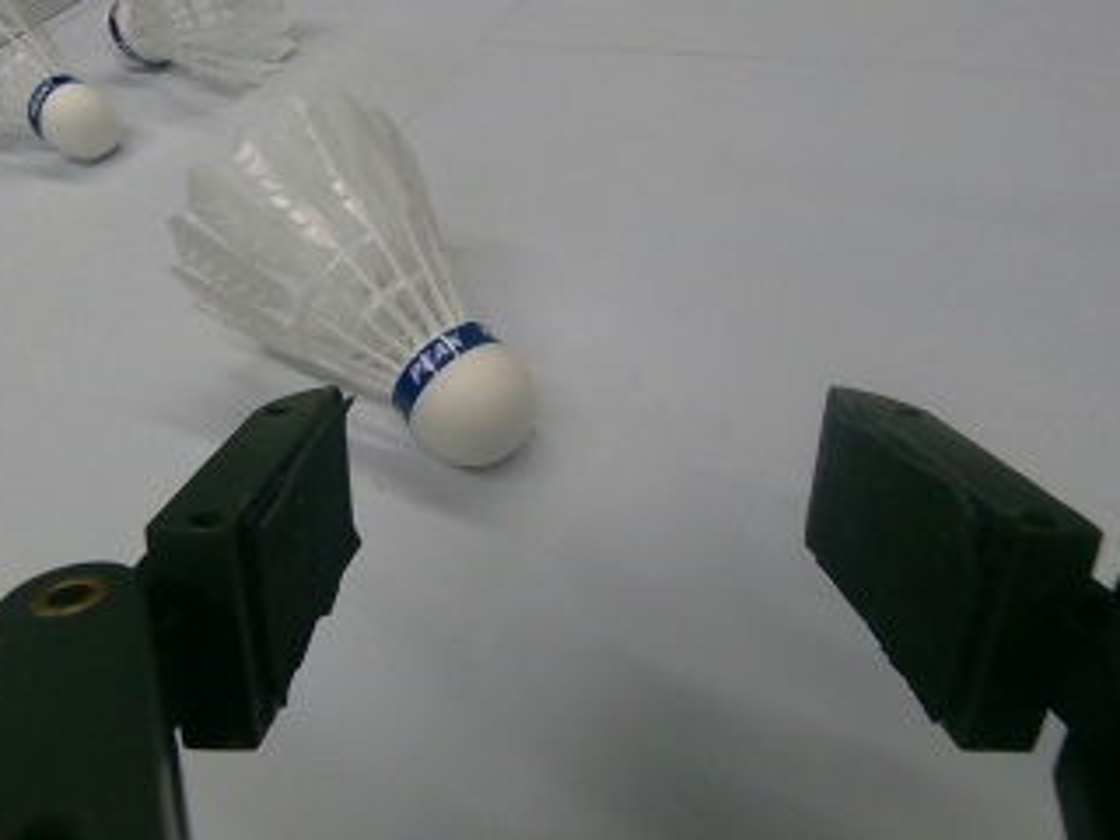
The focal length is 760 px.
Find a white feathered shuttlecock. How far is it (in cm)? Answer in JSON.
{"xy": [208, 36], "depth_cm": 32.2}
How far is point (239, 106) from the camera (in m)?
0.292
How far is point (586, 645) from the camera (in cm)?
13.5
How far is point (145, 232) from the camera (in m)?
0.243
